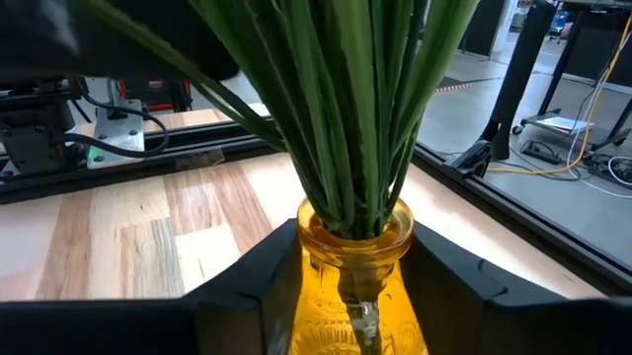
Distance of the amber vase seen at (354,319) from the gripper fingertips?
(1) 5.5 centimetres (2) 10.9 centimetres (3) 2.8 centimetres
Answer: (3) 2.8 centimetres
